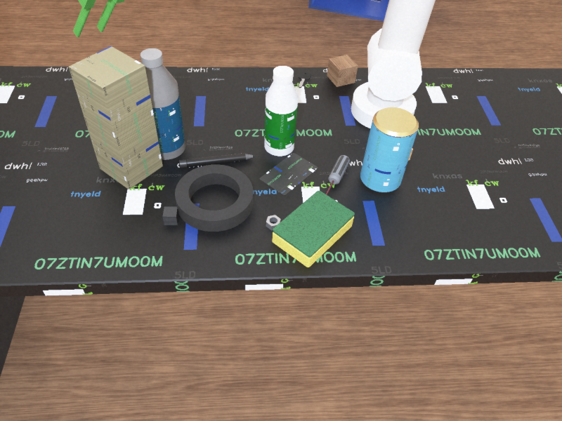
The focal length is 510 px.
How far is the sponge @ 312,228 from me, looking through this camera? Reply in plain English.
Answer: Estimated at 71.3 cm.
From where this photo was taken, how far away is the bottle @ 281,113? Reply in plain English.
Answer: About 78.4 cm.
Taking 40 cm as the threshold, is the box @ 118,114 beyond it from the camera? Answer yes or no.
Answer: Yes
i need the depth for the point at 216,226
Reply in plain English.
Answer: The depth is 73.0 cm.
